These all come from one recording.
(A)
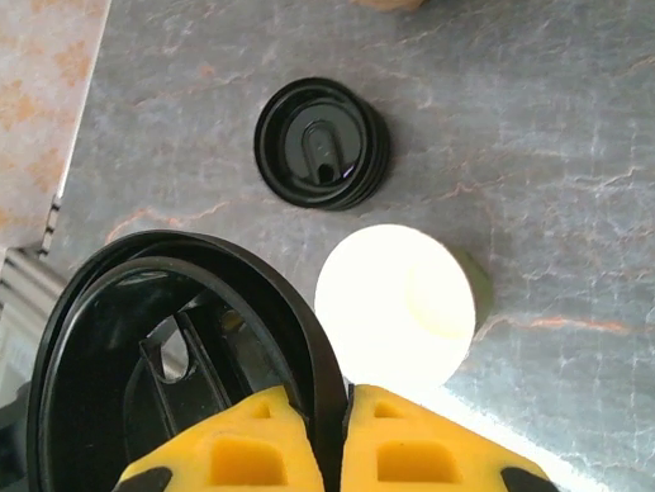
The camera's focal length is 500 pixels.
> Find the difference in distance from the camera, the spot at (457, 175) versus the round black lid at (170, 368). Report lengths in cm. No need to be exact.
My estimate is 22 centimetres.
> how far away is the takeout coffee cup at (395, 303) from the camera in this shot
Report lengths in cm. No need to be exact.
I'd estimate 35 centimetres.
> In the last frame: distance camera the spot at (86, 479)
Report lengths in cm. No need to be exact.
About 12 centimetres.
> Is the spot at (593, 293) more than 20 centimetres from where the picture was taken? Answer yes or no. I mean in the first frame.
yes
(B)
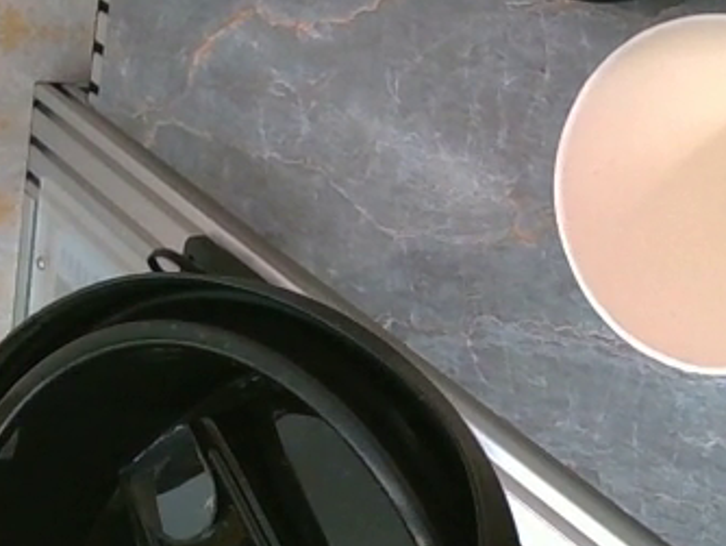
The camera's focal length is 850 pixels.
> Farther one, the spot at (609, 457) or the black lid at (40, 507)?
That's the spot at (609, 457).
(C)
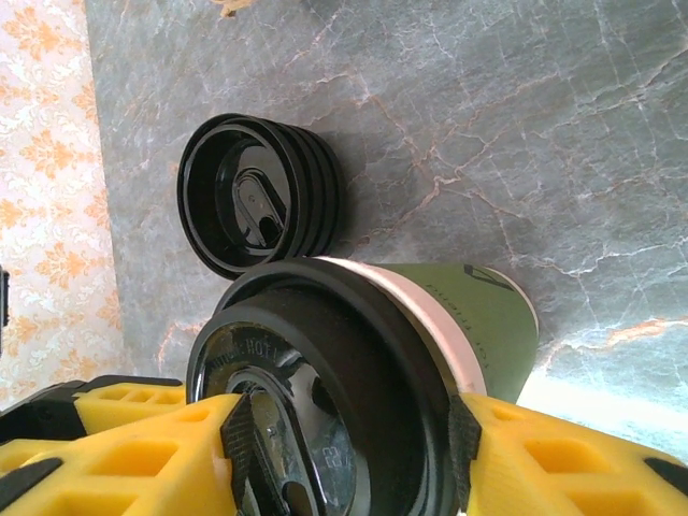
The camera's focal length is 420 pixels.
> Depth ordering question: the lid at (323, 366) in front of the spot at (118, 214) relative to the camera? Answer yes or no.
yes
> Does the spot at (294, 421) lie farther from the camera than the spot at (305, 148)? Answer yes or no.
no
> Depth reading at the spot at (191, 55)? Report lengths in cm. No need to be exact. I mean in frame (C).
34 centimetres or so.
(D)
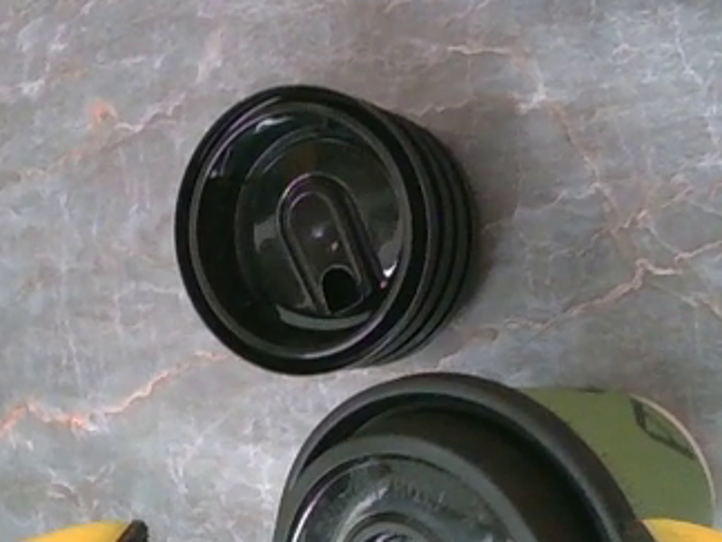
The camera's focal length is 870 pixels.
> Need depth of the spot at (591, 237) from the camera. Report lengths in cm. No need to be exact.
It's about 28 centimetres away.
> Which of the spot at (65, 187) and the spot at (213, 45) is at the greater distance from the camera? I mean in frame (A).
It's the spot at (65, 187).
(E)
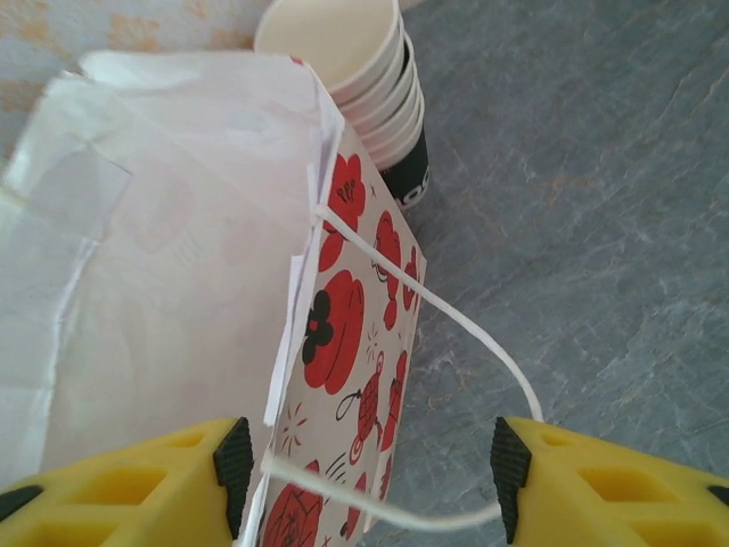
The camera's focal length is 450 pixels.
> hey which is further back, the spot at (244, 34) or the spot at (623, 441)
That would be the spot at (244, 34).
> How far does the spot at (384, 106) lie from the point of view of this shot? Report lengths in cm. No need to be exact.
It's 27 centimetres away.
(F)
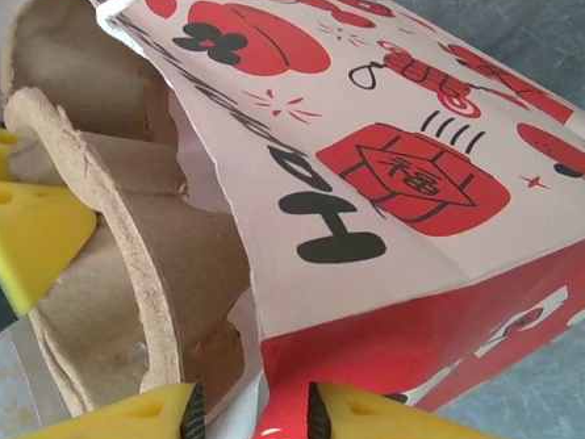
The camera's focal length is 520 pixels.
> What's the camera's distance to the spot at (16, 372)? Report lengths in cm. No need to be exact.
I'd estimate 75 centimetres.
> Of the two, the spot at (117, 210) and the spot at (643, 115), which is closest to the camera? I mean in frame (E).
The nearer one is the spot at (117, 210).
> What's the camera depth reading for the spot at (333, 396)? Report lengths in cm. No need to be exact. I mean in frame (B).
9 centimetres.
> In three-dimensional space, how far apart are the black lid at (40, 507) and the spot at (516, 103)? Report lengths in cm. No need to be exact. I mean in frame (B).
Looks like 28 centimetres.
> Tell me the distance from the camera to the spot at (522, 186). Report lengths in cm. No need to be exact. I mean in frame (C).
Its depth is about 18 centimetres.
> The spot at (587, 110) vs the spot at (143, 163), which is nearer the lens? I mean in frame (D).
The spot at (587, 110) is in front.
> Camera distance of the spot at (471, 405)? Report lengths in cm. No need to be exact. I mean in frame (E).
It's 35 centimetres away.
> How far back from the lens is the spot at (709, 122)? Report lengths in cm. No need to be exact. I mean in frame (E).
Approximately 36 centimetres.
